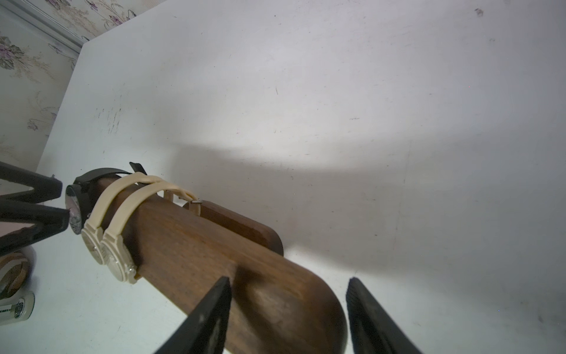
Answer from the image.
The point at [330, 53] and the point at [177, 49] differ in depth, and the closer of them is the point at [330, 53].
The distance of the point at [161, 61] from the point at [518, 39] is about 45.5 centimetres.
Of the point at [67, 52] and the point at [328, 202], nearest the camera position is the point at [328, 202].
